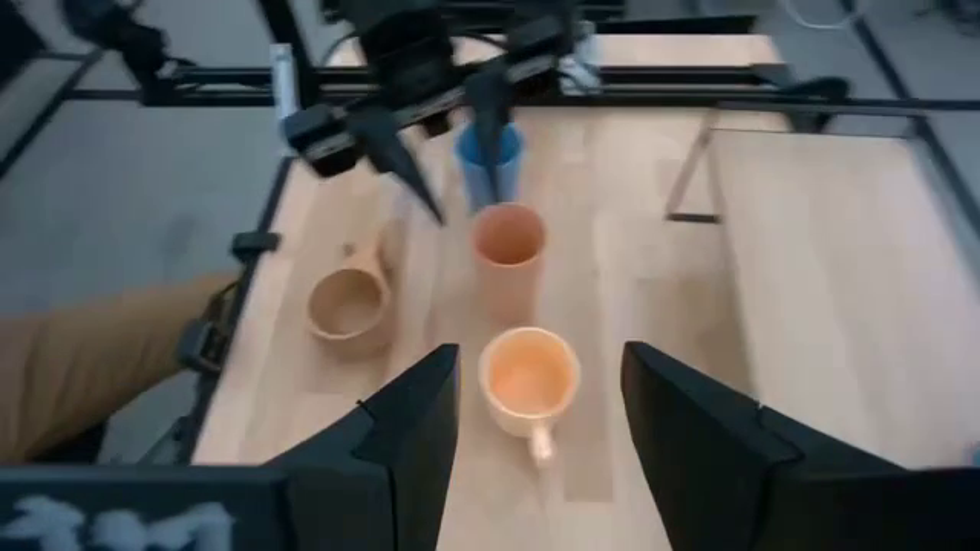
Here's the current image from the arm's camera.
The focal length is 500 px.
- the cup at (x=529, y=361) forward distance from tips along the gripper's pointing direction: 33.9 centimetres
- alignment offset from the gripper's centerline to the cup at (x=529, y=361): 2.5 centimetres to the right, then 19.7 centimetres down
